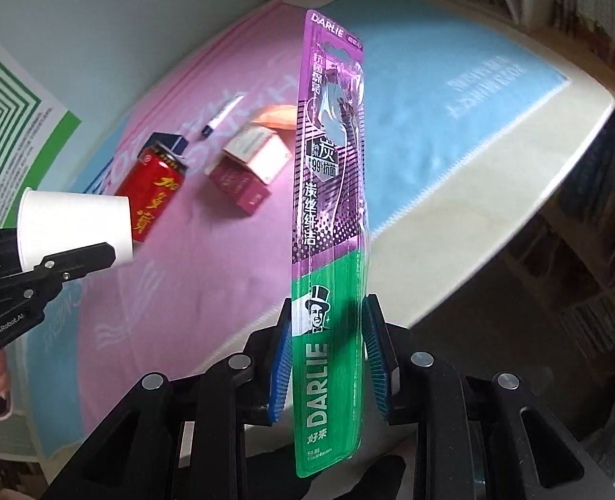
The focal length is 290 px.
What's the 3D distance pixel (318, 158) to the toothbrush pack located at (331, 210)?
2.1 cm
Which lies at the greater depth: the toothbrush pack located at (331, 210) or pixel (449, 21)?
pixel (449, 21)
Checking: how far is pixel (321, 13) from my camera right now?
37.1 cm
